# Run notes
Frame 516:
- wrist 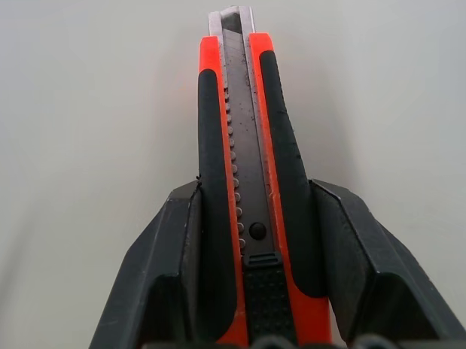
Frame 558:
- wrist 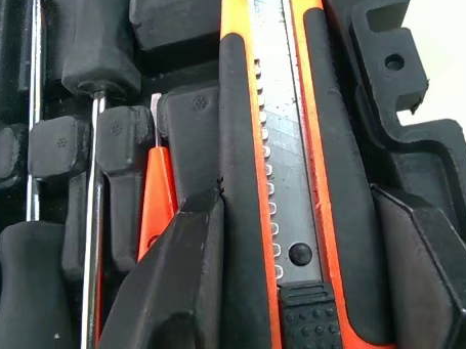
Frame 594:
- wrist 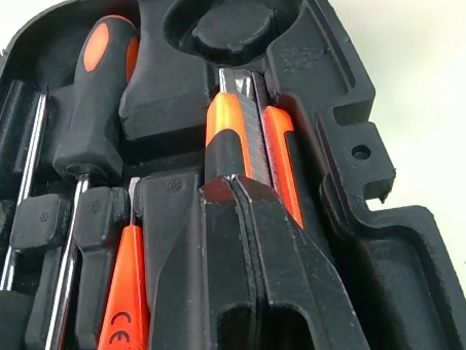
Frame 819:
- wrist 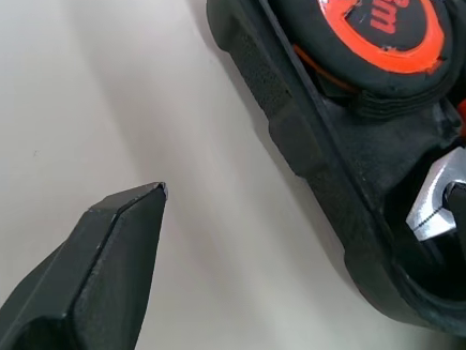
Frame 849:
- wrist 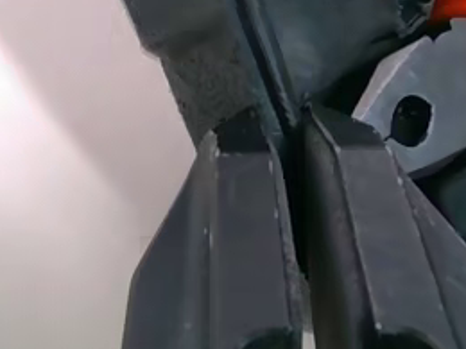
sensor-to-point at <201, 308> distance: 5.6 cm
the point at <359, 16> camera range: 9.7 cm
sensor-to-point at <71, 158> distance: 16.2 cm
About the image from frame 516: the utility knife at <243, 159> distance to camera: 9.2 cm
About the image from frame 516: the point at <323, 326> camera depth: 7.0 cm
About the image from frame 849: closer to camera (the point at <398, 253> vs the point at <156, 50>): The point at <398, 253>
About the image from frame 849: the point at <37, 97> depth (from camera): 17.2 cm
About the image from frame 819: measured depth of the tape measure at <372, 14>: 12.1 cm
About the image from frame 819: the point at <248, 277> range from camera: 12.3 cm
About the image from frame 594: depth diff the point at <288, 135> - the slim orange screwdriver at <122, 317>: 2.6 cm
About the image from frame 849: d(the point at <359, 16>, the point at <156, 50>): 3.0 cm
